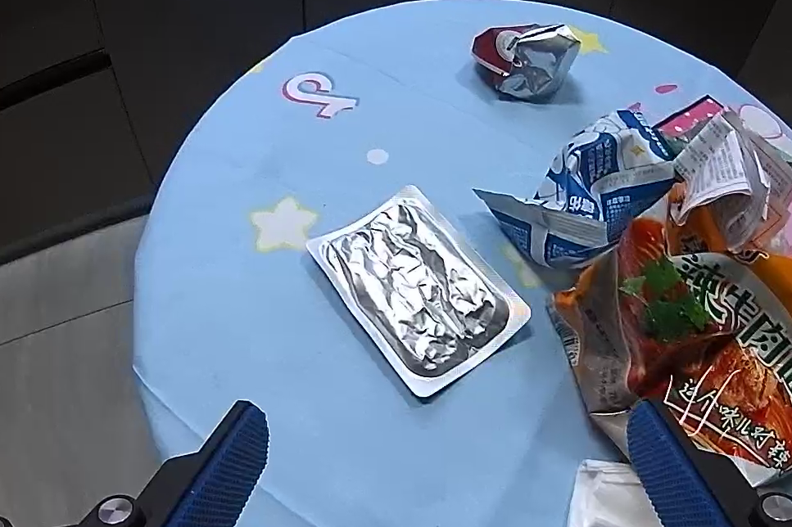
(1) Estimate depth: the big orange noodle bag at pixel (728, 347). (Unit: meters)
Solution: 0.196 m
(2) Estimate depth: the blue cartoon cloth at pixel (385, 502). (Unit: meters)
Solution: 0.187 m
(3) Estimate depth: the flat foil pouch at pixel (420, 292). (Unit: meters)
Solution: 0.235 m
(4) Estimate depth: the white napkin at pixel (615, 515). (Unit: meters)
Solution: 0.189 m
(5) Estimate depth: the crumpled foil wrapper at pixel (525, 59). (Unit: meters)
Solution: 0.334 m
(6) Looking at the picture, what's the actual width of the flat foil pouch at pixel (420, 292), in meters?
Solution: 0.067 m
